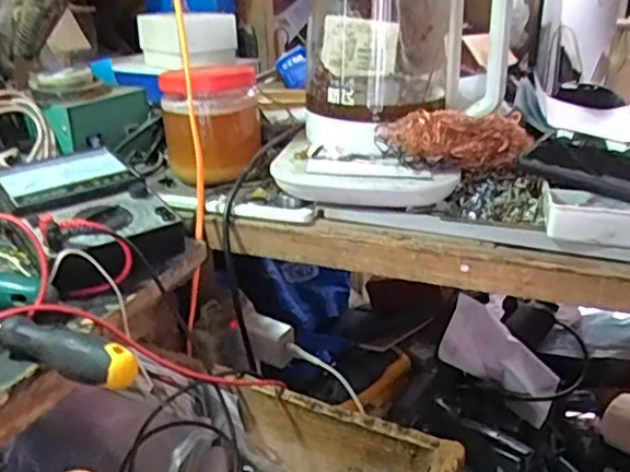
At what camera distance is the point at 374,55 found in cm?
74.2

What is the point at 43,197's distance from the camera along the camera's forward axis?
1.679ft

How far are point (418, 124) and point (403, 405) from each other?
40.5 centimetres

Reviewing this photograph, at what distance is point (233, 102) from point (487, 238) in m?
0.268

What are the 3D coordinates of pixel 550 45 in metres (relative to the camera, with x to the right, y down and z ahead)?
(0.745, -0.603, 2.032)

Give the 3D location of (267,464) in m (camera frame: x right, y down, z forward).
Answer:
(-0.038, 0.184, 0.510)

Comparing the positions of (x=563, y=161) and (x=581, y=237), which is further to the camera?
(x=563, y=161)

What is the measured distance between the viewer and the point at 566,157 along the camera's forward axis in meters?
0.583

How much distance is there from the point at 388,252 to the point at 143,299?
196 mm

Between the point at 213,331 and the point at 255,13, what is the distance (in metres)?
0.634

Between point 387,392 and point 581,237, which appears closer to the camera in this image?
point 581,237

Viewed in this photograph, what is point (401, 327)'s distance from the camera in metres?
0.933

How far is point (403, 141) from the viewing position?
53.5 centimetres

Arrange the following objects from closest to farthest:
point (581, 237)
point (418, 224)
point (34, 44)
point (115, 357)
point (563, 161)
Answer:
point (115, 357) < point (581, 237) < point (418, 224) < point (563, 161) < point (34, 44)

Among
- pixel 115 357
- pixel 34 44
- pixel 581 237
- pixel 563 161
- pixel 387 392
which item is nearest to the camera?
pixel 115 357

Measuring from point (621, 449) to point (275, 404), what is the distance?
472mm

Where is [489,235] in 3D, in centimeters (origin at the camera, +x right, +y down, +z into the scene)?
(13.8, 0.0, 50.7)

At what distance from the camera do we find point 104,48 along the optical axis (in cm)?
110.8

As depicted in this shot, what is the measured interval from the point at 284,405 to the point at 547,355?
0.471 meters

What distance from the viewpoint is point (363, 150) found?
1.901 ft

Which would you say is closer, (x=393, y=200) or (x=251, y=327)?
(x=393, y=200)

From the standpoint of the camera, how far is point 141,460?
47.7 cm

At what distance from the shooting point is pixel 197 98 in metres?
0.590
